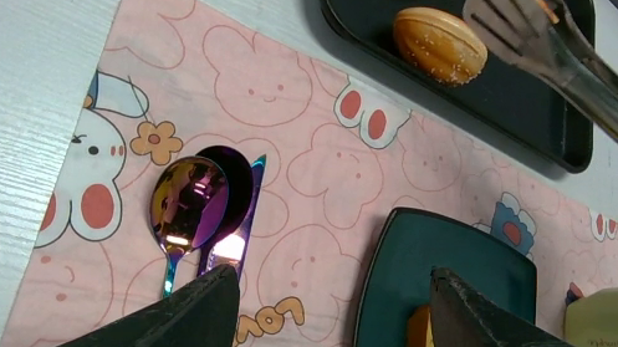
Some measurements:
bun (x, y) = x=440, y=44
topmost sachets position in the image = Not visible.
